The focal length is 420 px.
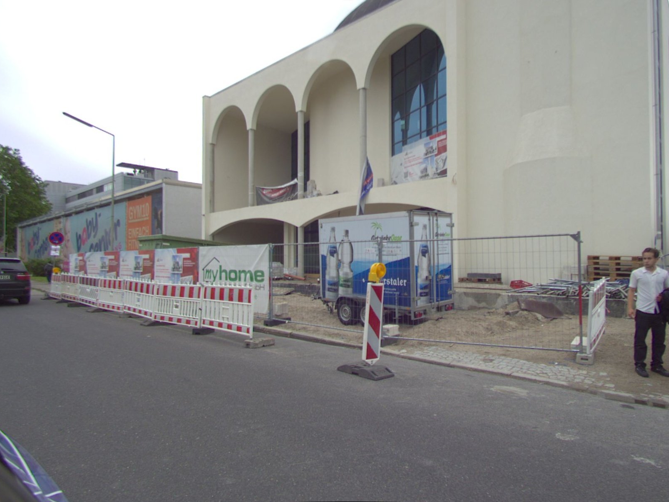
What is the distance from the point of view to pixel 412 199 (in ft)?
52.9

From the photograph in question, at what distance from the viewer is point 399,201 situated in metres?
16.5

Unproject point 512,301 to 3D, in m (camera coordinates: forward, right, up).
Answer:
(10.98, 4.78, -1.32)

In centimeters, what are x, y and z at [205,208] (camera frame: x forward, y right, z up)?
(2661, -810, 259)

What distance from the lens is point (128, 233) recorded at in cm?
3580

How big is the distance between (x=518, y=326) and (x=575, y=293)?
2412 mm

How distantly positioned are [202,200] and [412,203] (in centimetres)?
1564

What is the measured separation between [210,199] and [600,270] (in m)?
22.0

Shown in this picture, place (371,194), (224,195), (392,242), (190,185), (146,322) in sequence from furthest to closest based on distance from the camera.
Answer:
(190,185) > (224,195) > (371,194) > (146,322) > (392,242)

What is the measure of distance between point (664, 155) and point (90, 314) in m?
19.9

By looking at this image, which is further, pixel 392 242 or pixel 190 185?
pixel 190 185

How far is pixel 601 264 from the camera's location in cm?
1196

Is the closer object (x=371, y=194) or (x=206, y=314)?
(x=206, y=314)

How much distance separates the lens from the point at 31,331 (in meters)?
9.66

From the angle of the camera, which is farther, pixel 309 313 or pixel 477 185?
pixel 477 185

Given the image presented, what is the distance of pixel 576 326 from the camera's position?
866cm

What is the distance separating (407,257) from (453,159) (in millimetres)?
6996

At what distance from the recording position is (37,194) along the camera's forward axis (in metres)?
73.2

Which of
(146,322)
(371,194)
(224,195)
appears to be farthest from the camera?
(224,195)

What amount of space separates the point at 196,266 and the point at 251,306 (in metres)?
5.62

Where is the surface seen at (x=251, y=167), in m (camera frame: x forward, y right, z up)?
(23.78, -4.67, 4.57)

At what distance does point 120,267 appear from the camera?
1773 cm

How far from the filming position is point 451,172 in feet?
47.9
